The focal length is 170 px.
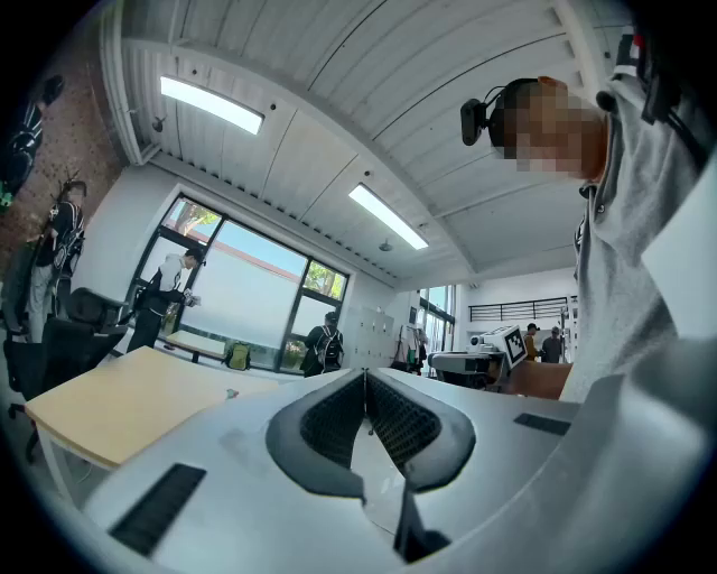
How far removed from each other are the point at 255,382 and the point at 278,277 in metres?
2.191

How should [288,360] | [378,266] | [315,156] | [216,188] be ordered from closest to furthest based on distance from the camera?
[315,156] → [216,188] → [288,360] → [378,266]

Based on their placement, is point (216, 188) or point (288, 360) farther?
point (288, 360)

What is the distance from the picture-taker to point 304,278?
122.66 inches

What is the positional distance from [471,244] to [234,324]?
12.961ft

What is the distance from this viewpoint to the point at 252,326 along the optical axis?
2479mm

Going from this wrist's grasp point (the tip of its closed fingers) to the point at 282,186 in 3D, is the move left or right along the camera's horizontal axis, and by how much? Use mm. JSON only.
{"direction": "left", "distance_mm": 1104}

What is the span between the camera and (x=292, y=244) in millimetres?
2930

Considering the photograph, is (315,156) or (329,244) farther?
(329,244)

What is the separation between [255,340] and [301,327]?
2.743 feet

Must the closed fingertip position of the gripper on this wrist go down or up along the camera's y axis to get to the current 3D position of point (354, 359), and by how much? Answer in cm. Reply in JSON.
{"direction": "down", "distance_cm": 118.5}

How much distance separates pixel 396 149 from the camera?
1.342 m

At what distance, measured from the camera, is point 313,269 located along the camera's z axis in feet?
10.744

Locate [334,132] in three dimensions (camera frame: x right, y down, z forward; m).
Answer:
(-0.231, -1.276, 1.110)

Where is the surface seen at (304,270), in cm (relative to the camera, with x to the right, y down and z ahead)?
(-111.8, -29.8, 314.7)

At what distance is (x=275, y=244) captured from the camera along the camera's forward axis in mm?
2872

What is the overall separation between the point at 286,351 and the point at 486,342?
312.2 cm

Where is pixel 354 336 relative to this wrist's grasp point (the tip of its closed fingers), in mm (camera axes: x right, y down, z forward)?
(-139, 814, 2706)

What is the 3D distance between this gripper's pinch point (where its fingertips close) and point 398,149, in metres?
1.855

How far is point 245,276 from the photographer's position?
2.508m

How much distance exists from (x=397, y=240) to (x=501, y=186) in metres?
1.668

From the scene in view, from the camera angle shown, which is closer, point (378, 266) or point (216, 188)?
point (216, 188)

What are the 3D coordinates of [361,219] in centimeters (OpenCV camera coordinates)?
(-1.5, -99.3, 240.1)

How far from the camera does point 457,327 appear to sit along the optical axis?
6.866 meters

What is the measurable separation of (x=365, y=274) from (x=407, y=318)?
5.868ft

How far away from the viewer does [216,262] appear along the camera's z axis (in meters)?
2.214

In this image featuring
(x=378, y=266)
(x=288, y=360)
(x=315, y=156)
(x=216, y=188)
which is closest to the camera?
(x=315, y=156)
